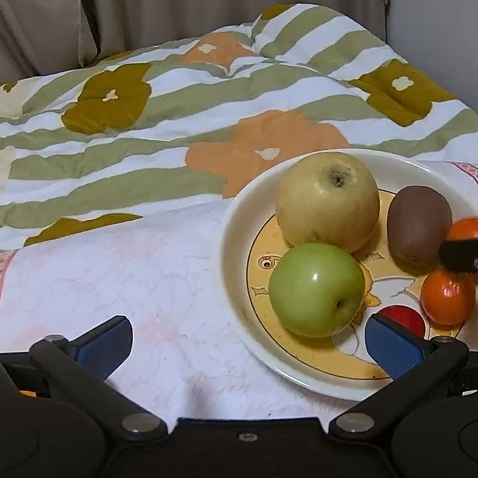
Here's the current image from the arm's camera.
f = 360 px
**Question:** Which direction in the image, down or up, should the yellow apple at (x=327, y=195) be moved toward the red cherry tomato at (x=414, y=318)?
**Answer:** Down.

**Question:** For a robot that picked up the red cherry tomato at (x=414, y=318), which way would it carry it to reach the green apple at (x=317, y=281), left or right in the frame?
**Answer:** Left.

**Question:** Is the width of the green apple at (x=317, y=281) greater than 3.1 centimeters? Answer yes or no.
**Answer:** Yes.

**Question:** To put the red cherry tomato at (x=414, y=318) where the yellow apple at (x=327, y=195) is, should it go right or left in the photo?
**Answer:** Left.

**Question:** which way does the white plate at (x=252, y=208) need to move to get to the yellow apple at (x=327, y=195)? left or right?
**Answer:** Right.

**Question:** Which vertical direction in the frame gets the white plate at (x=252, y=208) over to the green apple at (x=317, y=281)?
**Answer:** Down.

